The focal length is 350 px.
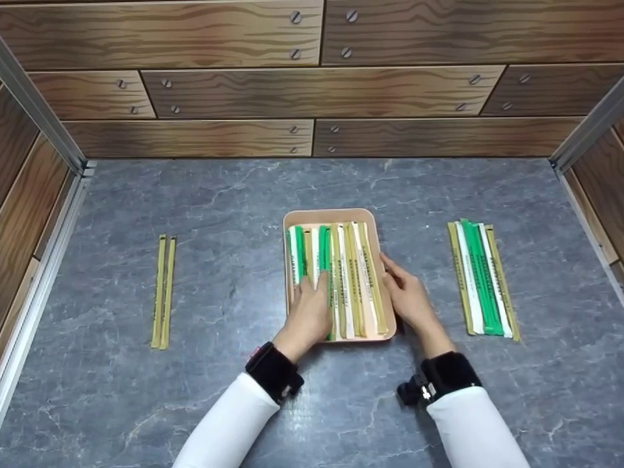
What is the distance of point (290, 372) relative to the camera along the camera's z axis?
1.649ft

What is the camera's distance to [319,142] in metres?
0.85

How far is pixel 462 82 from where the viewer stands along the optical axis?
0.73m

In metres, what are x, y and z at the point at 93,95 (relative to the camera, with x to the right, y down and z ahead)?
(-0.460, -0.294, 0.695)

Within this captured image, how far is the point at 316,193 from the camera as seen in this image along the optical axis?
32.07 inches

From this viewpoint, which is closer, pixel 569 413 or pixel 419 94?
pixel 569 413

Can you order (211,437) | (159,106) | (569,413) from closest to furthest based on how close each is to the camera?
1. (211,437)
2. (569,413)
3. (159,106)

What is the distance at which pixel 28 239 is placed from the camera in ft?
2.29

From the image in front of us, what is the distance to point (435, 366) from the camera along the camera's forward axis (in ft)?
1.79

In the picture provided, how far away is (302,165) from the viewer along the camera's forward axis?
852mm

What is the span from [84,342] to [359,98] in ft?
2.37

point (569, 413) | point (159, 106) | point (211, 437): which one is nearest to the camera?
point (211, 437)

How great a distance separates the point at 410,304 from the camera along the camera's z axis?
0.61 m

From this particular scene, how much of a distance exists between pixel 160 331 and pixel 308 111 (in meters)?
0.54

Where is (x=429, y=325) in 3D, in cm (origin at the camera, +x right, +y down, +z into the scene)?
(18.3, 14.5, 58.9)

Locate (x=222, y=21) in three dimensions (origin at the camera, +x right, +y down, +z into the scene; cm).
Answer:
(-15.5, -36.9, 59.1)

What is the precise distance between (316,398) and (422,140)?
0.61 meters

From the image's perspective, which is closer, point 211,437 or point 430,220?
point 211,437

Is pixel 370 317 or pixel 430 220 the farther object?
pixel 430 220

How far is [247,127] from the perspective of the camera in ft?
2.61

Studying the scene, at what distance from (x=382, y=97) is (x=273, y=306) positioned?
48.1cm

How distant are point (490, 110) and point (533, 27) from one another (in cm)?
17.6

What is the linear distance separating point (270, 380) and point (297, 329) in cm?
8.1
